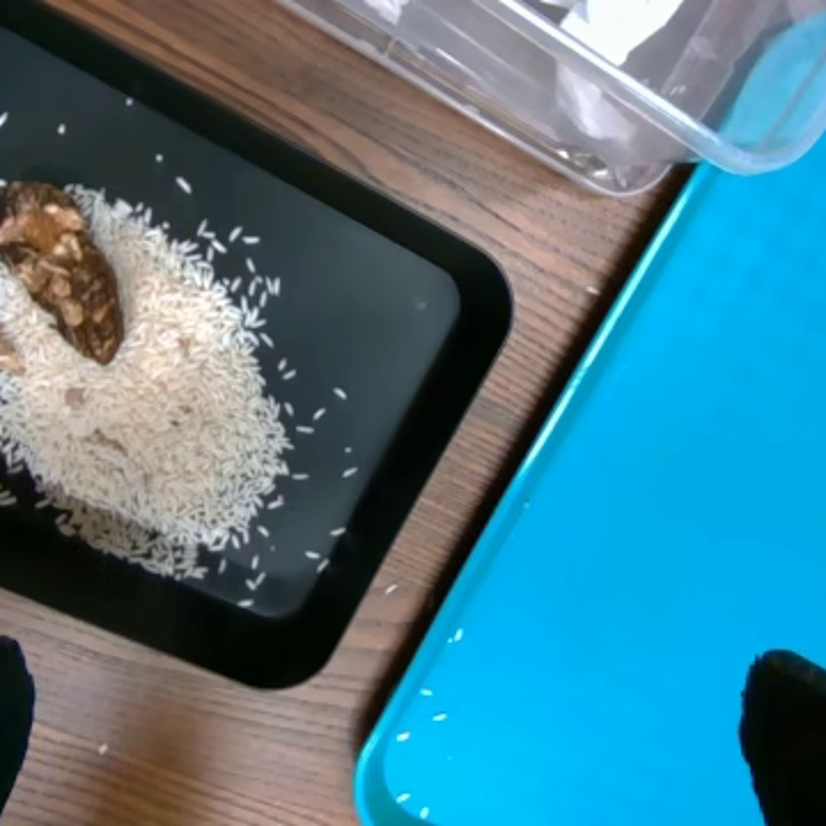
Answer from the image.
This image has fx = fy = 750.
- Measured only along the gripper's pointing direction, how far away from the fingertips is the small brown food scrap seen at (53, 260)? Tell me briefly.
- Approx. 7.2 inches.
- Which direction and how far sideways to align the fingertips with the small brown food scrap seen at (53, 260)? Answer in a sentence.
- My estimate is 4.6 inches to the left.
